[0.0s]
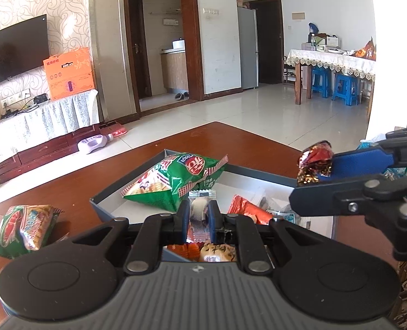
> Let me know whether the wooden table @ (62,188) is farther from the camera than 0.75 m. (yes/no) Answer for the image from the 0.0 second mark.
No
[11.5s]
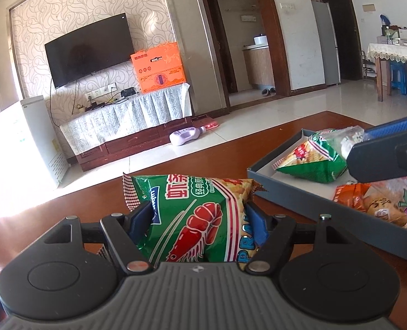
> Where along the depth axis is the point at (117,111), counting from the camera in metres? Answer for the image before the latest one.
2.08 m
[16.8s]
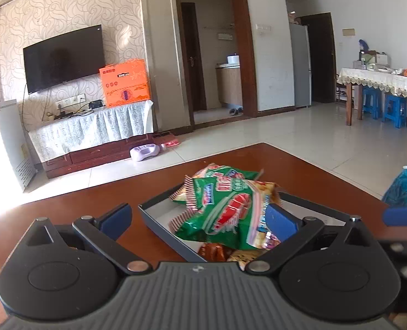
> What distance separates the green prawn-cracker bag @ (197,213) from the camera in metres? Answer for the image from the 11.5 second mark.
0.11 m
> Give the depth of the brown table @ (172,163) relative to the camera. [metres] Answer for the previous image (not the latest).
0.45 m
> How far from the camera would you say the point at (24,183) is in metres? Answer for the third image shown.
1.38 m
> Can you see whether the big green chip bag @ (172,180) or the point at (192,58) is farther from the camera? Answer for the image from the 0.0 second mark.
The point at (192,58)
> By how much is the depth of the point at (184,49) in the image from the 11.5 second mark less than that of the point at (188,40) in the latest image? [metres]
1.23 m
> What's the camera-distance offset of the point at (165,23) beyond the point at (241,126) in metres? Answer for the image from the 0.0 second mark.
1.26 m
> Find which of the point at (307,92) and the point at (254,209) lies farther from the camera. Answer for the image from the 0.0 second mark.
The point at (307,92)
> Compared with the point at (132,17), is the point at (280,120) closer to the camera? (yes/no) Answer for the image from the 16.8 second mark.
No
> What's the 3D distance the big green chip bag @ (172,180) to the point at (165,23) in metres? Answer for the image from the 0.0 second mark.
3.91 m
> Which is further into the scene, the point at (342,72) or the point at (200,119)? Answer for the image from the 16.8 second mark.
The point at (200,119)
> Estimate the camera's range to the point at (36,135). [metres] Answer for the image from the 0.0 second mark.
1.28 m
